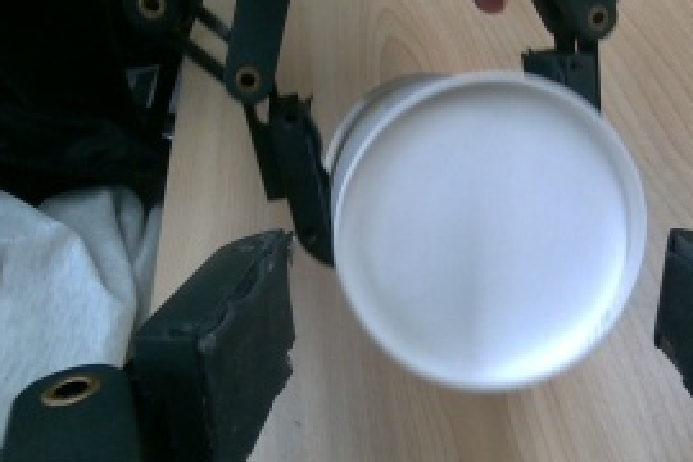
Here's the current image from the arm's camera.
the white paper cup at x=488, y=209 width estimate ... 64 mm
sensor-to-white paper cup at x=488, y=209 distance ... 114 mm
